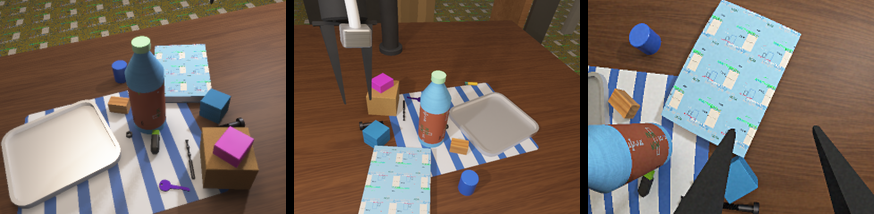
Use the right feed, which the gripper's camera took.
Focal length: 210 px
Input: How far off is the spot at (738, 79) from whoever took this picture, in mm?
Output: 293
Input: Any idea how far the bottle located at (608, 156) is from the block located at (624, 103), in mm?
Output: 149
Input: What's the distance from my viewpoint to the plug located at (646, 184), in mm?
Output: 305
